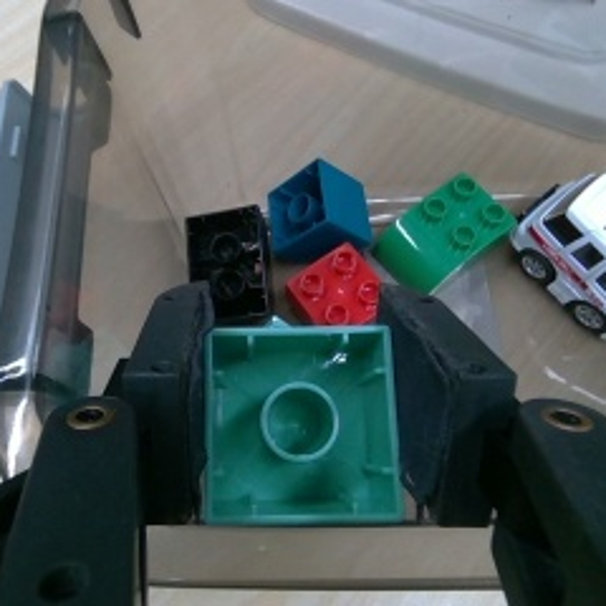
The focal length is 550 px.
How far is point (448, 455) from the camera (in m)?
0.077
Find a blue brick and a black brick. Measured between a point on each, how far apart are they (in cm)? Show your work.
Blue brick: pixel (319, 210), depth: about 22.7 cm
Black brick: pixel (225, 258), depth: about 22.5 cm
Offset in the image plane: about 4.4 cm
Depth offset = 22.7 - 22.5 = 0.2 cm
Straight-line distance = sqrt(offset in the image plane^2 + depth offset^2) = sqrt(4.4^2 + 0.2^2) = 4.4 cm
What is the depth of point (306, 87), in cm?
28.5
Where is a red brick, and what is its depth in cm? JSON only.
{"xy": [334, 286], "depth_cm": 21.9}
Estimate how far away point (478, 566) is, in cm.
20.1
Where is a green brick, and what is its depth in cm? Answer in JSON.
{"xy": [301, 438], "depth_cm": 9.4}
